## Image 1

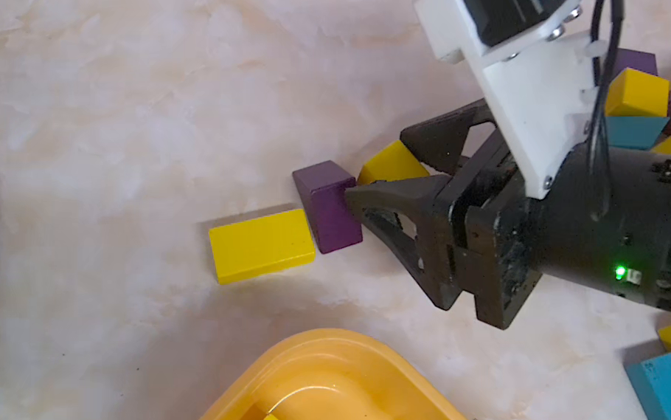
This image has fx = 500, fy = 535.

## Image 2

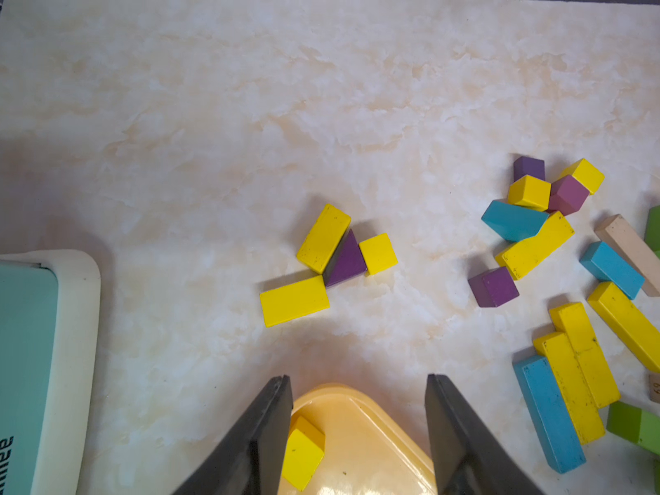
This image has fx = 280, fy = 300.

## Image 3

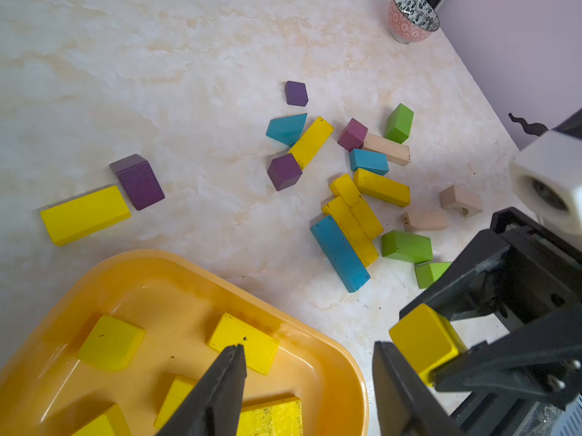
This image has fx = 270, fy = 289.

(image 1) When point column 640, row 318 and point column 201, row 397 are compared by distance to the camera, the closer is point column 201, row 397.
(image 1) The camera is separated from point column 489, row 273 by 22 cm.
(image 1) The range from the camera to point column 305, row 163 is 33 cm.
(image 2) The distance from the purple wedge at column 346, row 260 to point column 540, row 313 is 22 cm.
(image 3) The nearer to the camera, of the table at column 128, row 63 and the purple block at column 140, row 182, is the purple block.
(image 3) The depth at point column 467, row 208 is 43 cm.
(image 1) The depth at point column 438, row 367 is 29 cm.
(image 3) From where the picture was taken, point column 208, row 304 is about 27 cm away.
